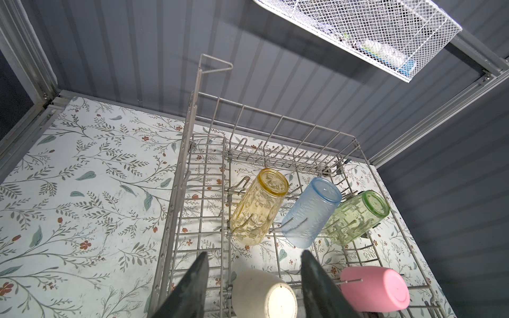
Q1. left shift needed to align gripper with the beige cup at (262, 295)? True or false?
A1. false

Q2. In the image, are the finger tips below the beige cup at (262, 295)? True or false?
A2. False.

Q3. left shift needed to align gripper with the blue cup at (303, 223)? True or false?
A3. false

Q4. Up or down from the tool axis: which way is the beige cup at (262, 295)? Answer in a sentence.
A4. To aim directly at the beige cup at (262, 295), the end effector must shift, in its own frame, down.

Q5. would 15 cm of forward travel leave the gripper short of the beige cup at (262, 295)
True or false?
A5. false

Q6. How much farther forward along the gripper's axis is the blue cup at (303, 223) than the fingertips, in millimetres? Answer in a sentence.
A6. Ignoring sideways offset, the blue cup at (303, 223) is ahead of the fingertips along the approach axis by 213 mm.

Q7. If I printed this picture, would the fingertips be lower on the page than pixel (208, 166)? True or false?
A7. True.

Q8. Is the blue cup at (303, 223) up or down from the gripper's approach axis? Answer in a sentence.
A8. To aim directly at the blue cup at (303, 223), the end effector must shift, in its own frame, down.

